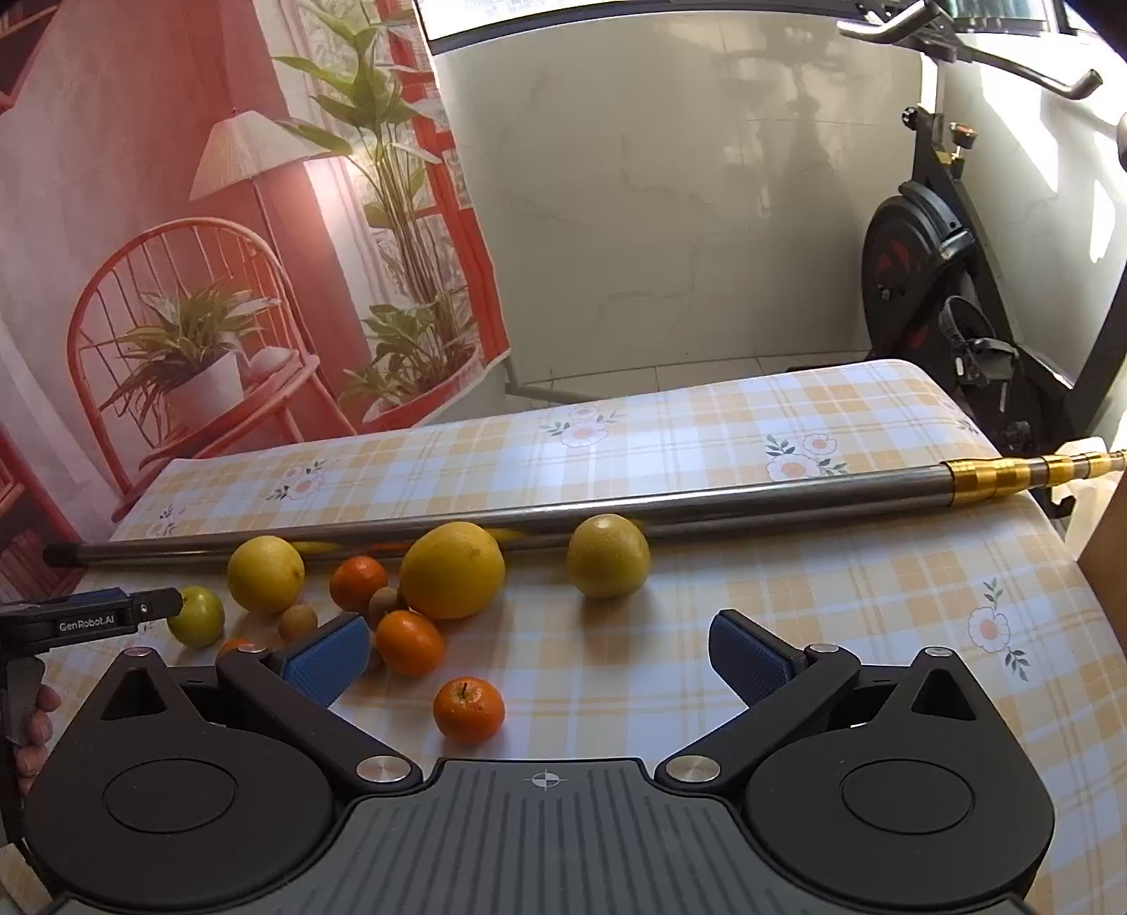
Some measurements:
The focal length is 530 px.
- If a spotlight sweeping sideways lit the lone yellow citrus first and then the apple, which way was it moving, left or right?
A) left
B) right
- A)
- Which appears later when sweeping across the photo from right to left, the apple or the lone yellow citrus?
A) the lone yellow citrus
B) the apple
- B)
